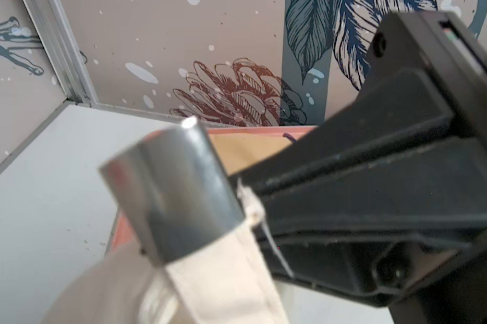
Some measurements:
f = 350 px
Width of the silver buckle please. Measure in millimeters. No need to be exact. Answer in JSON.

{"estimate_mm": 22}

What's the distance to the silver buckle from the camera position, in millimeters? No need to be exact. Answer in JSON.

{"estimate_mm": 69}

